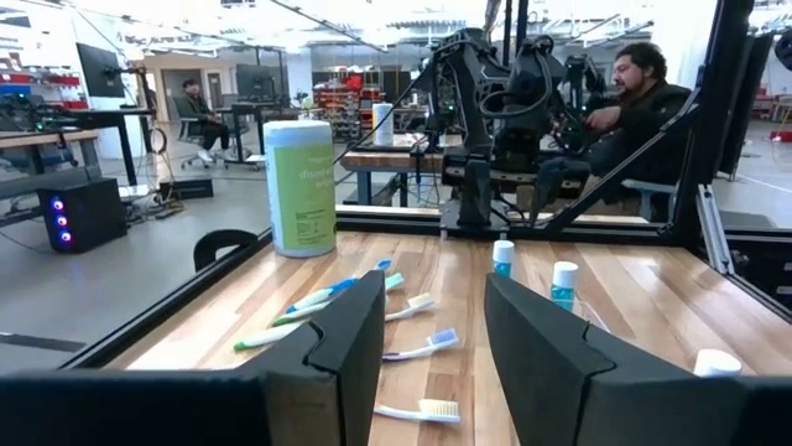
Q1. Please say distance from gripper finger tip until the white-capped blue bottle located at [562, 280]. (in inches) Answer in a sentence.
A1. I estimate 15.2 in.

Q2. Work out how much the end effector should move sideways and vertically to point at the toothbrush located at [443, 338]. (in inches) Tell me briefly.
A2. 1.7 in right and 9.5 in down, roughly.

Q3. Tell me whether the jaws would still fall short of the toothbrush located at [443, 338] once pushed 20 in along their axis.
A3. No.

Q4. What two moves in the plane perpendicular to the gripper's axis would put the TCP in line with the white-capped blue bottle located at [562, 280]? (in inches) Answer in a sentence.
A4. It's 6.9 in right and 6.2 in down.

